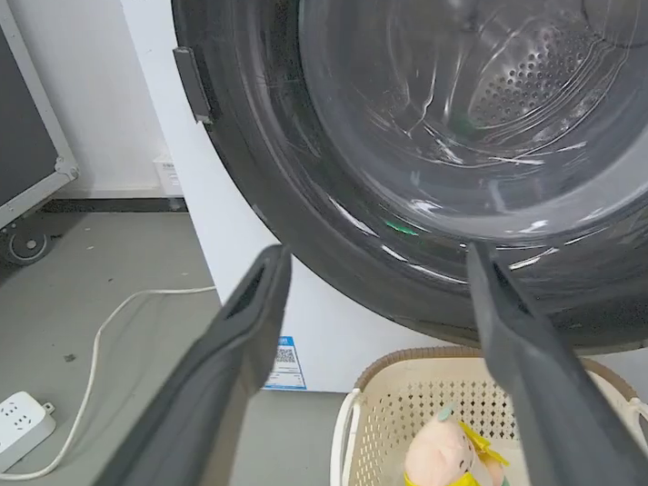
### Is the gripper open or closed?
Open.

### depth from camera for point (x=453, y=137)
Around 41.9 cm

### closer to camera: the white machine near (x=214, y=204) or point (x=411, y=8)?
Point (x=411, y=8)

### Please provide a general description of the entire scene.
A white front-loading washing machine with a large, dark-rimmed round door stands on a grey floor, with a cream perforated basket holding a plush toy in front of it. A white power strip and its cable lie on the floor to the left, near a wheeled frame with a dark panel. Two dark gripper fingers extend into the view from the bottom.

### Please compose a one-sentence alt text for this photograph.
An open robotic gripper faces a white front-loading washing machine, with a plush toy in a cream basket below.

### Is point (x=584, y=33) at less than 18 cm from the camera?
No

